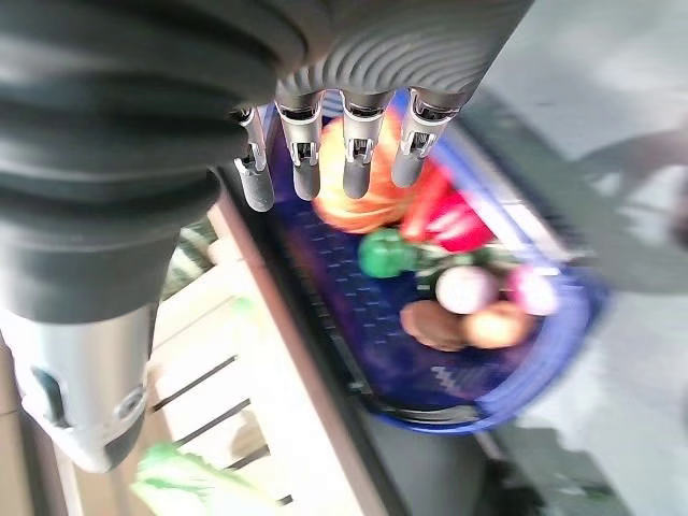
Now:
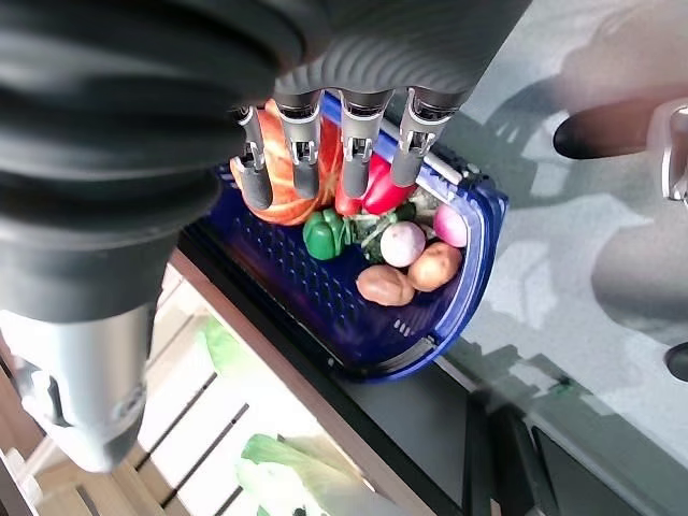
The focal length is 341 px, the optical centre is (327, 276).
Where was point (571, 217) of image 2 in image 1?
[670, 314]
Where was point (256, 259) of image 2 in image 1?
[313, 258]
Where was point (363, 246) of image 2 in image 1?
[418, 277]
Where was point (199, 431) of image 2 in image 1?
[213, 403]
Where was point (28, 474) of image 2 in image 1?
hidden
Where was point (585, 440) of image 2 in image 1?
out of view
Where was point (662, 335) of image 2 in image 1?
out of view
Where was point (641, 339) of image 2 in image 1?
out of view
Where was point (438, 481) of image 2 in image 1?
out of view
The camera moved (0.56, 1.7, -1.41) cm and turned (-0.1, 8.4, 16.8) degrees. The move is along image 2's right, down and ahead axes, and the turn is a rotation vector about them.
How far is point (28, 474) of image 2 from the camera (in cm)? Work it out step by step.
Match in image 1: hidden, so can't triangulate
Depth: about 46.4 cm
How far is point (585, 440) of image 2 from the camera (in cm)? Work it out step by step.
Match in image 1: out of view, so can't triangulate
Depth: about 68.2 cm
